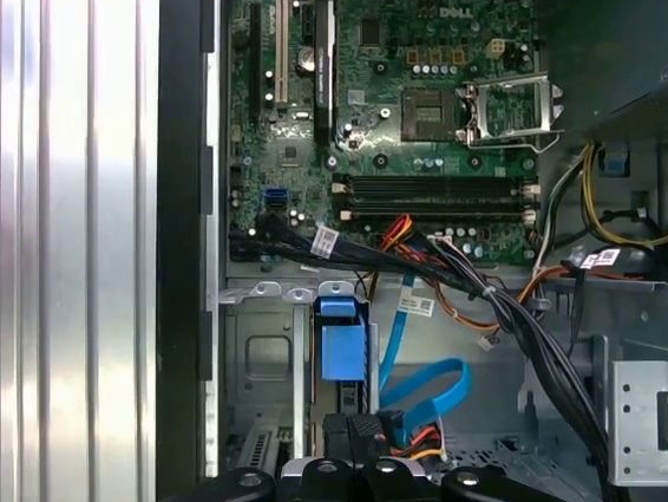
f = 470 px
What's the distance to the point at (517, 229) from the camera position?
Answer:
37.6 centimetres
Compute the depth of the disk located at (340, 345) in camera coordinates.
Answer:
22.7 centimetres
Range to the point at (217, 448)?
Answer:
21.3 centimetres
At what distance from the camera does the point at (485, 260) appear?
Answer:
37.5 centimetres
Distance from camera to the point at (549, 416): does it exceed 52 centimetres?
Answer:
No
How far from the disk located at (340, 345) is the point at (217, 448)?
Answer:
7.4 centimetres
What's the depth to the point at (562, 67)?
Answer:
35.4 centimetres
